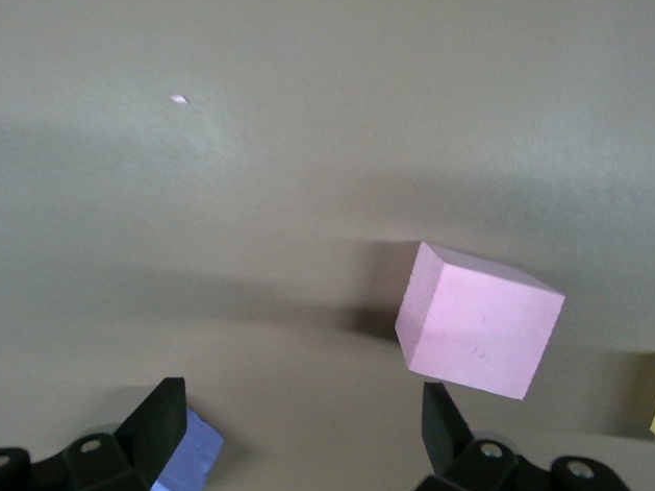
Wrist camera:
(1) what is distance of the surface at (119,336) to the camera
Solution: roughly 271 mm
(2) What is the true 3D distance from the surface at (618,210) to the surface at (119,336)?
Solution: roughly 332 mm
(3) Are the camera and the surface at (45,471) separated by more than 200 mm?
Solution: no
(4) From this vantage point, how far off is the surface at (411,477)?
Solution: roughly 286 mm
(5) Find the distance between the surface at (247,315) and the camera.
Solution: roughly 266 mm
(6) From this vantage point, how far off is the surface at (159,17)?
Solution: roughly 232 mm
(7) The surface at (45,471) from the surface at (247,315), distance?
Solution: roughly 165 mm
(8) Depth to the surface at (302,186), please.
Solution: roughly 248 mm
